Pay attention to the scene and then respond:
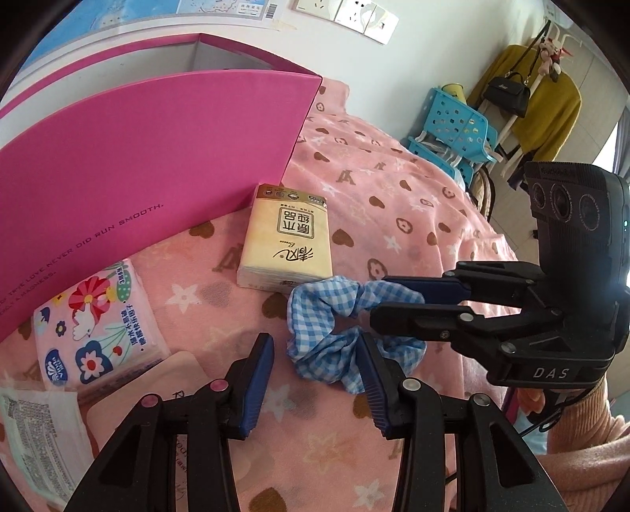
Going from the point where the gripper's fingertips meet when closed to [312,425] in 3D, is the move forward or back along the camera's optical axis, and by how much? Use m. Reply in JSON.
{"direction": "back", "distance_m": 0.023}

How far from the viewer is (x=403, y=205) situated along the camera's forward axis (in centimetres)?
24.6

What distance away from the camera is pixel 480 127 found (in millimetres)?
502

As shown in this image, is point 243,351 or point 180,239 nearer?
point 243,351

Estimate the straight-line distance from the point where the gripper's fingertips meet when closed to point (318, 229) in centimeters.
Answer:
6.7

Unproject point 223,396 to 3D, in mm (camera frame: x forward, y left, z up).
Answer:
(71, 31, -41)

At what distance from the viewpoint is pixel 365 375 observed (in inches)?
3.78

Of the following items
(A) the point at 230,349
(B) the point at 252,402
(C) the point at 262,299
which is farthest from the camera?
(C) the point at 262,299

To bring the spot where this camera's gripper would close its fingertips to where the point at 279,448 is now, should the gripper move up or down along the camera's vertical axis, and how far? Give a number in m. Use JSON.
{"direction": "down", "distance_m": 0.049}

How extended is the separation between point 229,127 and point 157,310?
10.6 centimetres

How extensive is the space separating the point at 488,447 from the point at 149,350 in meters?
0.129

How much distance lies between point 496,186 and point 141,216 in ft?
5.114

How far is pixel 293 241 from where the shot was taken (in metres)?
0.137

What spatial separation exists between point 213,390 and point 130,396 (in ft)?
0.160

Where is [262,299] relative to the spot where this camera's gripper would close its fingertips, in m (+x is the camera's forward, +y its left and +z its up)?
(0.008, 0.031, 0.021)

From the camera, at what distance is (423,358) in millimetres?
147

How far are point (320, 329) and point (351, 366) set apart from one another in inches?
1.00

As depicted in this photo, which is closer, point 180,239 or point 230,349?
point 230,349

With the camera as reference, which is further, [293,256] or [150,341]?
[293,256]

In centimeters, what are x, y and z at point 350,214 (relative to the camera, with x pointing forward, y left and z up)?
(20.5, -3.0, 5.4)

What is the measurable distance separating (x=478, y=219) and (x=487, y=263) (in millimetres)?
215

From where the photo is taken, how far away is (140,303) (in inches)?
3.52

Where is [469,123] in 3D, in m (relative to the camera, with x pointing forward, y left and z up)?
(0.522, -0.475, 0.473)

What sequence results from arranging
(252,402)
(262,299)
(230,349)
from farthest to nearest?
(262,299)
(230,349)
(252,402)

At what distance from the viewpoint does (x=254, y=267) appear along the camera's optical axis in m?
0.124

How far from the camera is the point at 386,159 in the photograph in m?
0.294

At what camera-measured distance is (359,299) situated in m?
0.127
